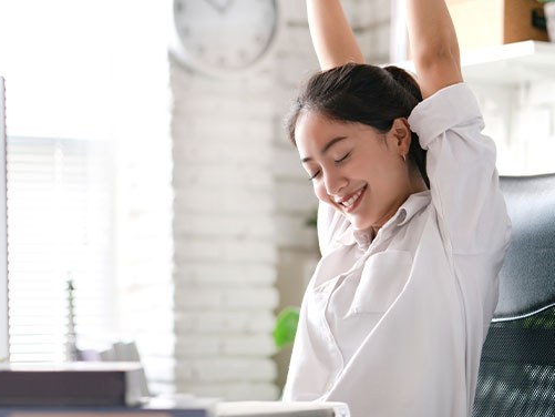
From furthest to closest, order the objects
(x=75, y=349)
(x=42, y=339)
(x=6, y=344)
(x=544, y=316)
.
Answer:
1. (x=42, y=339)
2. (x=75, y=349)
3. (x=544, y=316)
4. (x=6, y=344)

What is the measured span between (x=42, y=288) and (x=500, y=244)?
1.88 meters

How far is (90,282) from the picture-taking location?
3064 millimetres

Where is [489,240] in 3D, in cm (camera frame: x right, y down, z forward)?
(31, 5, 143)

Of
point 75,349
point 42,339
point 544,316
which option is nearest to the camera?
point 544,316

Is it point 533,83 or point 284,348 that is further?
point 284,348

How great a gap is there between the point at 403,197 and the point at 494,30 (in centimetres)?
107

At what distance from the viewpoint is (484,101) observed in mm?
2827

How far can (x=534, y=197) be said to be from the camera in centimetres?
153

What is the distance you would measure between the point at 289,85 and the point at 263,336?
0.87m

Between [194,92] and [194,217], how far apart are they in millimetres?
396

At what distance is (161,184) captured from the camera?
302cm

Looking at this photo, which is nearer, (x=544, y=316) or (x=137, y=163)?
(x=544, y=316)

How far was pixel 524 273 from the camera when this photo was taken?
1503 millimetres

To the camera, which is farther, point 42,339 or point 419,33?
point 42,339

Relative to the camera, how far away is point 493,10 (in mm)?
2424

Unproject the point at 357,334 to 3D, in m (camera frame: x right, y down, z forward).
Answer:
(0.12, 0.18, 1.42)

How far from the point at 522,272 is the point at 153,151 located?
1.74 m

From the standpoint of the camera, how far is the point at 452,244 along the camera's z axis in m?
1.41

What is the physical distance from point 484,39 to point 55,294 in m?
1.49

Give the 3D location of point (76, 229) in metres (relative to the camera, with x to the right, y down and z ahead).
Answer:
(-0.64, 0.07, 3.06)

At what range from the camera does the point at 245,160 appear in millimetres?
3118

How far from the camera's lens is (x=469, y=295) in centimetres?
141
